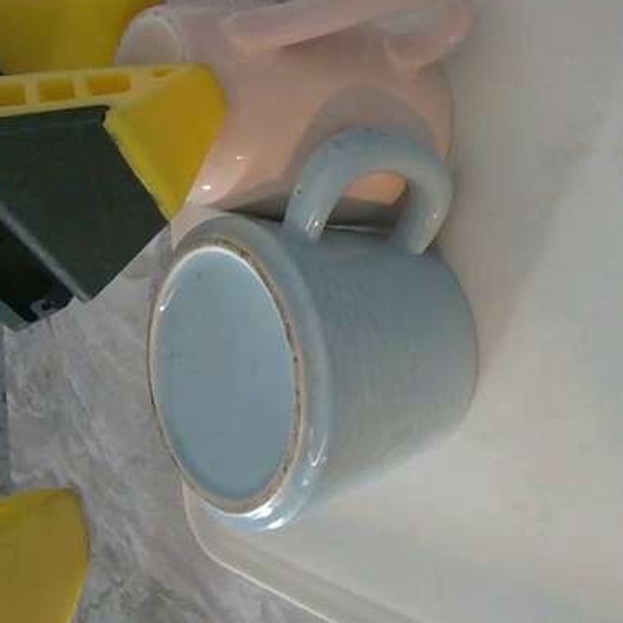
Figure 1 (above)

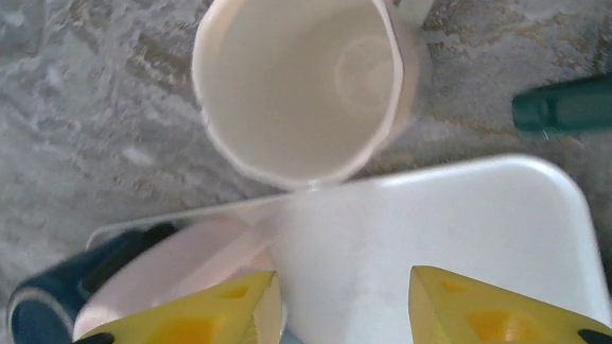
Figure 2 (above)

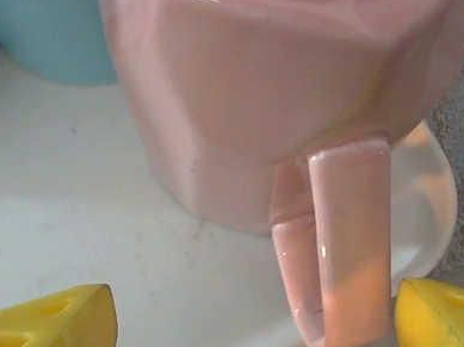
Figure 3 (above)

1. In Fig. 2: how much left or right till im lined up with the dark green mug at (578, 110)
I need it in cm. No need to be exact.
right by 7 centimeters
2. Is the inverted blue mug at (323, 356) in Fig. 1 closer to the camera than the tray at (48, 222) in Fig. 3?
nope
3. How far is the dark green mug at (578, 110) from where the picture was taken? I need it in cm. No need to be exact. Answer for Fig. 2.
roughly 13 centimeters
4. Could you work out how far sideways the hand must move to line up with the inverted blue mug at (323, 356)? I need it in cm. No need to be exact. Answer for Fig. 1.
left by 2 centimeters
